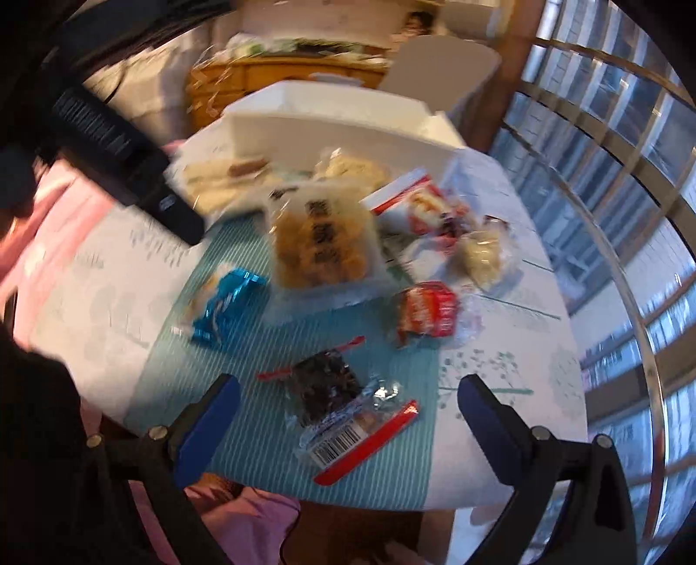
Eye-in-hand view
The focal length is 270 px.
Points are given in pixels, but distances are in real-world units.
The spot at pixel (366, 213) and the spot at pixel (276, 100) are 39.9 centimetres apart.
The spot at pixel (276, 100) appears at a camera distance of 39.7 centimetres.
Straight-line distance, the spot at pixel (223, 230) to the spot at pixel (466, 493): 32.4 centimetres.
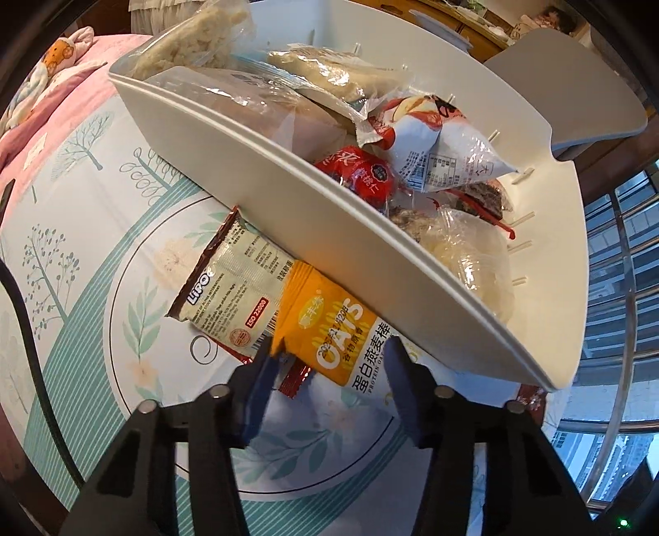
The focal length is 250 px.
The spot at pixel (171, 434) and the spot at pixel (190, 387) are 4.2 centimetres apart.
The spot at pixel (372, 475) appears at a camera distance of 10.3 centimetres.
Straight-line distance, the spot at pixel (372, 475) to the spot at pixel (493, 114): 28.4 centimetres.
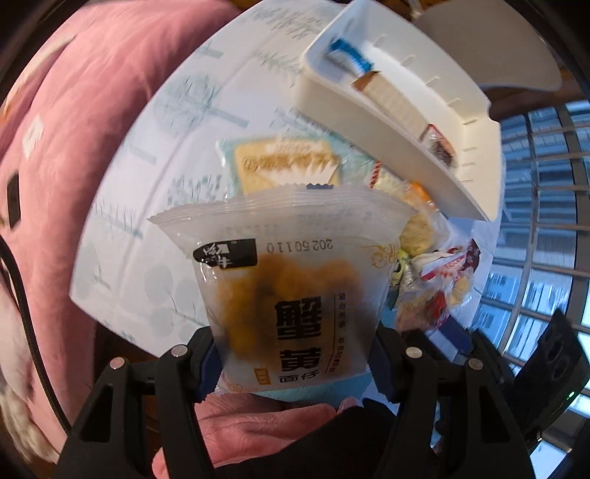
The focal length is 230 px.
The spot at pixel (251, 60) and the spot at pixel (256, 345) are 32.9 centimetres apart.
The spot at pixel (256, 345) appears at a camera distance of 8.7 centimetres.
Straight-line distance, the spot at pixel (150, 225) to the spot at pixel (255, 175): 13.2 centimetres.
